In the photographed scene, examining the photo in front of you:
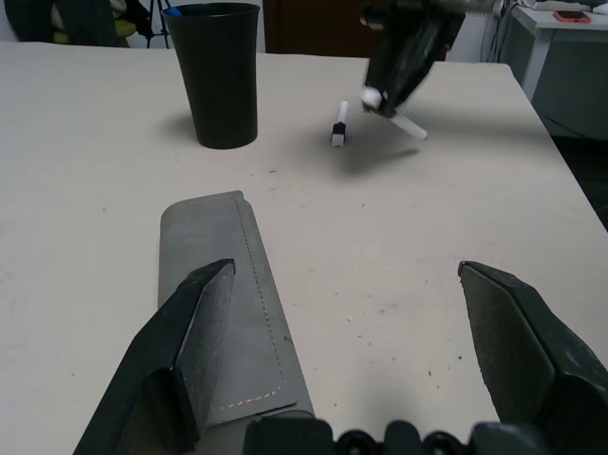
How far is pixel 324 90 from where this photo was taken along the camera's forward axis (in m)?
0.51

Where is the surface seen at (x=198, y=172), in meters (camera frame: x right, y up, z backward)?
(-0.090, 0.047, -0.339)

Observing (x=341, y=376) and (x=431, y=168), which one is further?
(x=431, y=168)

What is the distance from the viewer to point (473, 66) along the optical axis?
0.59 m

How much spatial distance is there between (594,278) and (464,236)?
0.244 ft

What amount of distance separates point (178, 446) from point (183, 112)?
0.43 meters

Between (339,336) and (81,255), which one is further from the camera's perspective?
(81,255)

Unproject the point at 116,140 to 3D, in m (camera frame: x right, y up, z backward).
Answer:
(-0.188, 0.088, -0.398)

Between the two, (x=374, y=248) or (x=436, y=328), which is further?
(x=374, y=248)

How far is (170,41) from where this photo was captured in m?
2.14

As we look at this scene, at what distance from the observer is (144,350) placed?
7.8cm

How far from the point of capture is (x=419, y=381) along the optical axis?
0.572 ft

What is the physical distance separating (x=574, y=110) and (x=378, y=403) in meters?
2.13

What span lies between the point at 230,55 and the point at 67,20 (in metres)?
1.36

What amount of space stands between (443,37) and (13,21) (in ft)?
5.54

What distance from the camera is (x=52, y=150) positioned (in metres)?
0.38

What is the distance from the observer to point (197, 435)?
0.08m

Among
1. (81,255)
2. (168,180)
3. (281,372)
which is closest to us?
(281,372)

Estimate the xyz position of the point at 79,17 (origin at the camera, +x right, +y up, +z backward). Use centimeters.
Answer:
(-75.8, 70.9, -132.8)

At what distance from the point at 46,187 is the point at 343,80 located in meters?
0.39

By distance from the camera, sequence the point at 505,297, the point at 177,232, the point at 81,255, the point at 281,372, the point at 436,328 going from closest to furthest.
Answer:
the point at 505,297 → the point at 281,372 → the point at 436,328 → the point at 177,232 → the point at 81,255

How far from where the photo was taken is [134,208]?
0.29 meters

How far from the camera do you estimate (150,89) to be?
535mm
